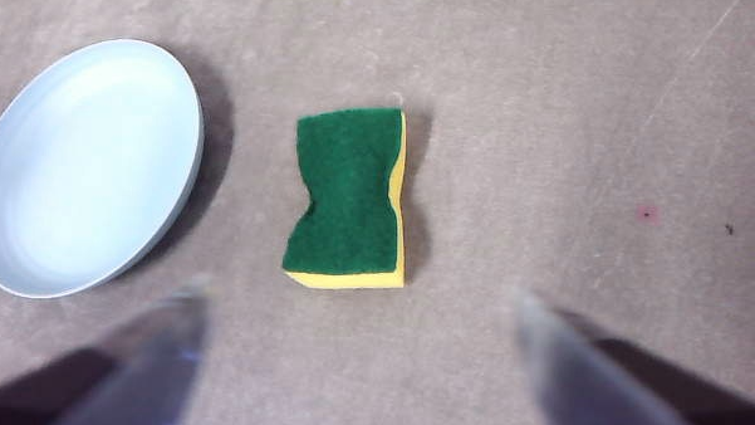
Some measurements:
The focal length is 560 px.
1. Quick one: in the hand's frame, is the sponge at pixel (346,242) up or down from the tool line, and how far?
down by 2.7 inches
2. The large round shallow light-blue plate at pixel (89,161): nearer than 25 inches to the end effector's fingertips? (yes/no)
yes
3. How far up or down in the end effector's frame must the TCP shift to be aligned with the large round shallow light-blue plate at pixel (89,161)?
down by 2.7 inches
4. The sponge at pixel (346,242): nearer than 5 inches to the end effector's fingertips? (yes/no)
no
